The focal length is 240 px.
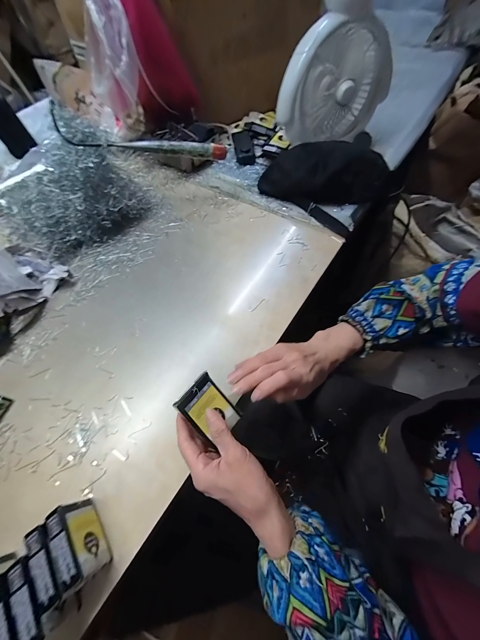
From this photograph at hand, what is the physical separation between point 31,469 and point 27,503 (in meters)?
0.039

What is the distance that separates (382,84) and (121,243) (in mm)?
726

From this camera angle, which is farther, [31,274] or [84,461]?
[31,274]

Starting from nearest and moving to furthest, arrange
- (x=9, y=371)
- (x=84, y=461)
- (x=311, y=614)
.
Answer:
(x=311, y=614) → (x=84, y=461) → (x=9, y=371)

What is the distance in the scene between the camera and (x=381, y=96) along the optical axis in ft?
1.962

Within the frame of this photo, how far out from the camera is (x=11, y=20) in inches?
64.10

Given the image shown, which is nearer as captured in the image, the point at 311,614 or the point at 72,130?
the point at 311,614

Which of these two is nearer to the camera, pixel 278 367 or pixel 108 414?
pixel 278 367

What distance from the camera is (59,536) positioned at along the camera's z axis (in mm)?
254

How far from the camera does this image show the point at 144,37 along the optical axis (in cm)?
48.3

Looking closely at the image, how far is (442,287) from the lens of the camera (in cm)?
32.2

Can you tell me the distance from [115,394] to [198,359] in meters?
0.137

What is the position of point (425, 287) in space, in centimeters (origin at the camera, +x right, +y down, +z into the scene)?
(26.2, -4.7, 34.5)

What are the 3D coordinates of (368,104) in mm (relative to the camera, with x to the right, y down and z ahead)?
(306, -515, 583)

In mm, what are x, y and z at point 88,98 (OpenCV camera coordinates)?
(-401, -588, 648)

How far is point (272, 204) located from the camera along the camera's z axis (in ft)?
1.798

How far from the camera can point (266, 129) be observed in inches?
26.29

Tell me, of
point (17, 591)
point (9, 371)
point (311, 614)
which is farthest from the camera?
point (9, 371)

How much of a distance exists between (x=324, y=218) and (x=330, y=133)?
1.001 ft

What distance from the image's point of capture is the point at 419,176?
2.560ft

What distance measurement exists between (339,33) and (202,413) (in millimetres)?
706

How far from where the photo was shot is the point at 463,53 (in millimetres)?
796

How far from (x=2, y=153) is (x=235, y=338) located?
923 millimetres
